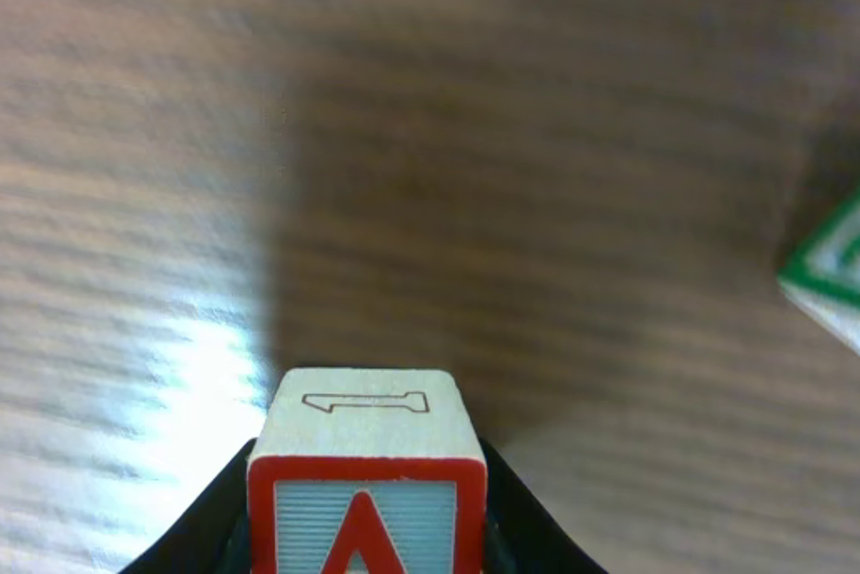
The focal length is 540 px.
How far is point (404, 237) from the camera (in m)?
0.09
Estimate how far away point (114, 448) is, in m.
0.10
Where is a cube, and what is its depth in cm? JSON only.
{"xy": [837, 271], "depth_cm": 7.8}
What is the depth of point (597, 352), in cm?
9.3
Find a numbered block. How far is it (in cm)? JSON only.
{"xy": [367, 471], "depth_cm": 6.9}
